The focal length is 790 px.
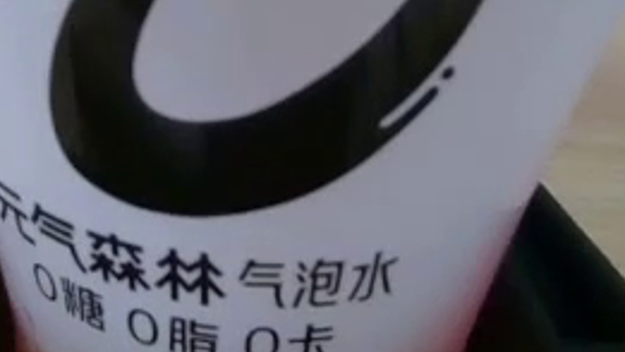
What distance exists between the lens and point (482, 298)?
0.09m

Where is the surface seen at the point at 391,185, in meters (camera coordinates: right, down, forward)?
(0.006, 0.001, 0.066)

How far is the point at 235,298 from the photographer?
0.07m

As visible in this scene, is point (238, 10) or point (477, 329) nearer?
point (238, 10)

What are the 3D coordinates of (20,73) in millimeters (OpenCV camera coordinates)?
(-22, -8, 58)

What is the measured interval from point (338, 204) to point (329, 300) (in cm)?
1.2

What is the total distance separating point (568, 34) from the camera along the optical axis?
0.06 m

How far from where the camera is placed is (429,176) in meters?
0.07

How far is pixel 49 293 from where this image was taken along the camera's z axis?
7.5cm

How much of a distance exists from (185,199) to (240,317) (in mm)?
15

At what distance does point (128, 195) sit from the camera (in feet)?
0.21

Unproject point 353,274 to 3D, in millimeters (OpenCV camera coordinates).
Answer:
(3, 9, 72)

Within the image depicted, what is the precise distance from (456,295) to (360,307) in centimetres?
1.3

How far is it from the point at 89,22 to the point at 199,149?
0.043 ft

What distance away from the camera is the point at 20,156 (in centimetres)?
6.4

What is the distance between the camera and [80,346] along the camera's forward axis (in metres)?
0.08

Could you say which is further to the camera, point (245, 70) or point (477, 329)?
point (477, 329)

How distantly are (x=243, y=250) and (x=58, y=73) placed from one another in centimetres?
2.2

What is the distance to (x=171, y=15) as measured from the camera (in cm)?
5.2

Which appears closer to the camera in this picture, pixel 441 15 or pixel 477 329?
pixel 441 15
